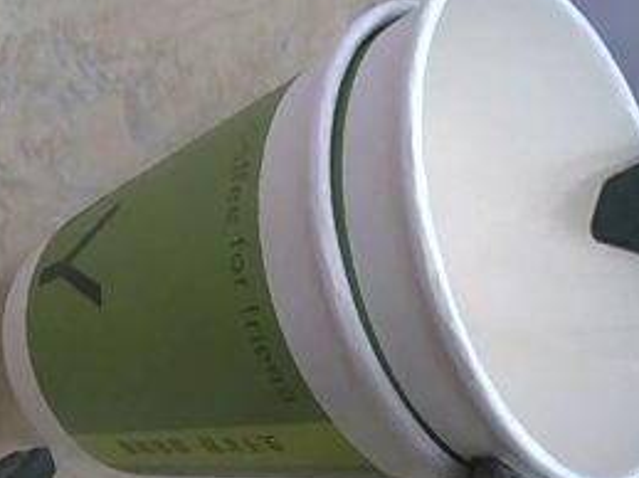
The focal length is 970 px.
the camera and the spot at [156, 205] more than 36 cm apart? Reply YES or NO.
NO

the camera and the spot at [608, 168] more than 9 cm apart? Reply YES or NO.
YES

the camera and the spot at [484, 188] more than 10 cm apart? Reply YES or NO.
YES

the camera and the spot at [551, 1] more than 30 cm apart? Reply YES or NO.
NO

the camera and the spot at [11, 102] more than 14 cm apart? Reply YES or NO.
YES

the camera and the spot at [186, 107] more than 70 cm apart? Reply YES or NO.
NO

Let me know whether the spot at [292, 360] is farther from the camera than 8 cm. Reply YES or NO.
YES

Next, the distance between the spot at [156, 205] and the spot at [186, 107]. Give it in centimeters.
Approximately 14.5 cm.

